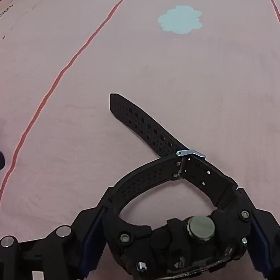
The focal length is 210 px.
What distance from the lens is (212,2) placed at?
249mm

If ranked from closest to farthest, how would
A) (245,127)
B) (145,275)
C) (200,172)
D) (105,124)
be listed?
1. (145,275)
2. (200,172)
3. (245,127)
4. (105,124)

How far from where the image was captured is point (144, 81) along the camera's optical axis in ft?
0.608

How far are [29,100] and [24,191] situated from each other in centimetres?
10.0

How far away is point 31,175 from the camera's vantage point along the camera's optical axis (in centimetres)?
15.8

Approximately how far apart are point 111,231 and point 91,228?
0.037ft

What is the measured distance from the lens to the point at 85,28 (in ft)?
0.840

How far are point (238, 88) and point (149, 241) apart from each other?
15.1 centimetres

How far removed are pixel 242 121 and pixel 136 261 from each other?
13.1 cm

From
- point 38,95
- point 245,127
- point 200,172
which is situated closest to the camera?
point 200,172

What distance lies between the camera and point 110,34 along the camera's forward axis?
0.237 meters

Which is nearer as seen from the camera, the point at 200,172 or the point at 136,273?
the point at 136,273

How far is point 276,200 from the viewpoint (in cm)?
11.5

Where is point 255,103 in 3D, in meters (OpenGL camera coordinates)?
(0.097, 0.032, -0.155)

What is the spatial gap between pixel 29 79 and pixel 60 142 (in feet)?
0.378

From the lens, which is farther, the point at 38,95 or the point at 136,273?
the point at 38,95

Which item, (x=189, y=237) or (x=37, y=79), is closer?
(x=189, y=237)

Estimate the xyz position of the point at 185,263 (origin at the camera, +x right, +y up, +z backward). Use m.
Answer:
(0.015, -0.046, -0.066)

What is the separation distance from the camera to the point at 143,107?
17.1 centimetres

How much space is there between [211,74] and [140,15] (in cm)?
15.0

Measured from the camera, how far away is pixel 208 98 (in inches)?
6.49

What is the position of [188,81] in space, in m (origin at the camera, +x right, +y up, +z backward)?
(0.043, 0.053, -0.177)

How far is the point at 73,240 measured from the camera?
75 millimetres
